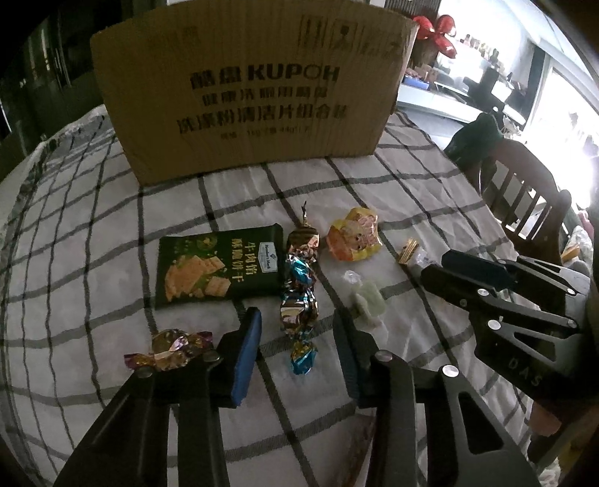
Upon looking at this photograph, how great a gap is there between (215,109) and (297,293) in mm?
134

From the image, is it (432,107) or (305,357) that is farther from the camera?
(432,107)

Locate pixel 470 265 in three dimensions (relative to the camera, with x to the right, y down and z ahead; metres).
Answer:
(0.119, 0.007, 0.125)

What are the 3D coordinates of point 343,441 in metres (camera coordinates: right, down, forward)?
(0.027, 0.105, 0.097)

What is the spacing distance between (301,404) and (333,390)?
0.064 feet

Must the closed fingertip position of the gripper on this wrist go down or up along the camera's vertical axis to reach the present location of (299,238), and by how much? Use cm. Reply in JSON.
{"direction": "up", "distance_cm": 4.5}

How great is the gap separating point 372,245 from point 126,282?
0.574 ft

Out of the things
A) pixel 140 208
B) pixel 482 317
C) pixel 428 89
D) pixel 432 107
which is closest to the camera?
pixel 482 317

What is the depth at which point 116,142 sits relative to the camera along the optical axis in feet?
0.692

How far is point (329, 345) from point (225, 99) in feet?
0.564

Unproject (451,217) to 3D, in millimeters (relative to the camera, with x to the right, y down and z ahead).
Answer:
(152, -37, 187)

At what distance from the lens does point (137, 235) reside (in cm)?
14.8

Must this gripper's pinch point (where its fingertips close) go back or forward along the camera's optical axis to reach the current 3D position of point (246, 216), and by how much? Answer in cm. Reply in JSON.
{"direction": "forward", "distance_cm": 3.4}

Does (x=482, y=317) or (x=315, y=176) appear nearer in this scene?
(x=482, y=317)

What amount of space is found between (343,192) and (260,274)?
0.336ft

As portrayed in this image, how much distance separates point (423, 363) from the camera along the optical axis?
122 millimetres

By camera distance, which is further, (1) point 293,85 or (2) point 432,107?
(2) point 432,107

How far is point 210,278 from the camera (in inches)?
5.02

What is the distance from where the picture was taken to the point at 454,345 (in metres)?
0.128

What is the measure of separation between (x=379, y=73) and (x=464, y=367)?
227mm

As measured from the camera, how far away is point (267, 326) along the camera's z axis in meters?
0.128

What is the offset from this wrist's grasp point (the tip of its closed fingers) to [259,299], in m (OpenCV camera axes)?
(-0.022, -0.008, 0.005)

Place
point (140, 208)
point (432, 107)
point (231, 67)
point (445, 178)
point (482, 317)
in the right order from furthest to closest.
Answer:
point (432, 107) → point (445, 178) → point (140, 208) → point (231, 67) → point (482, 317)

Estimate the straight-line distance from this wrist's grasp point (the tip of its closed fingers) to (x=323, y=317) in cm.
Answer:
1.7

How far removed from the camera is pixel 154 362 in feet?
0.314

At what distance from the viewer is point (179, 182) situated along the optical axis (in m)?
0.176

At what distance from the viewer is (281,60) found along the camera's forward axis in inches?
4.27
